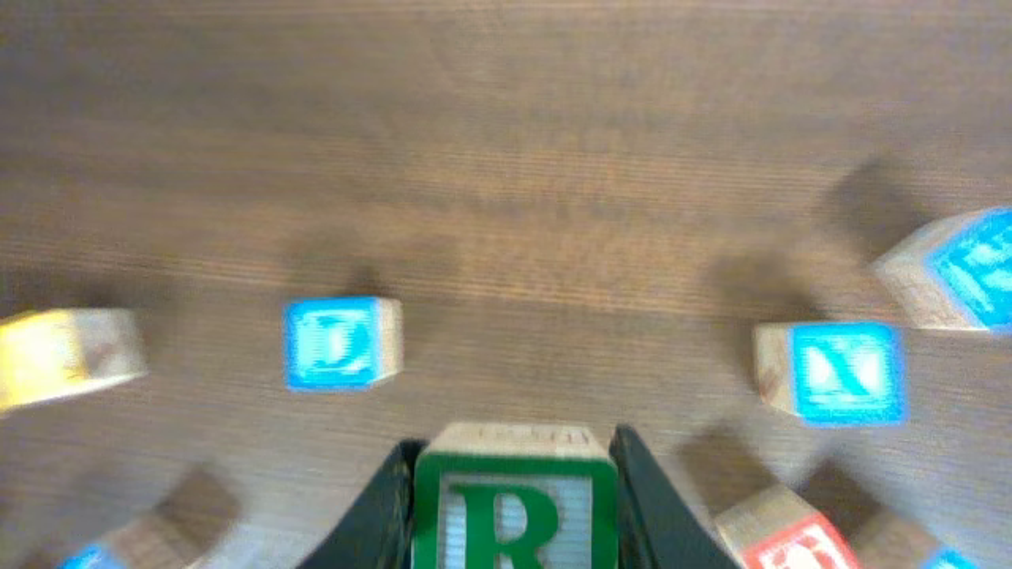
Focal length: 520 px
Input: Which direction should the blue block at [845, 354] be pushed, away from the camera or toward the camera, so it ends up the same distance from the lens as the green-lettered block at [514, 481]?
Output: toward the camera
Input: To slide the green-lettered block at [514, 481] until it touches the blue cube at [342, 331], which way, right or left, must the green-lettered block at [514, 481] be pushed as seen in the image?
Output: left
Input: Drawing a vertical line through the green-lettered block at [514, 481], how many of the blue cube at [342, 331] and the green-lettered block at [514, 481] lie strictly to its right in the picture: none or one?
Output: none
Input: If the picture loses rows of pixels from its bottom, does the blue cube at [342, 331] outlast the green-lettered block at [514, 481]?
Output: yes
Input: If the camera focused exactly on the blue block at [845, 354], would the green-lettered block at [514, 481] be blurred because it lies behind the focus or in front of the focus?
Output: in front of the focus
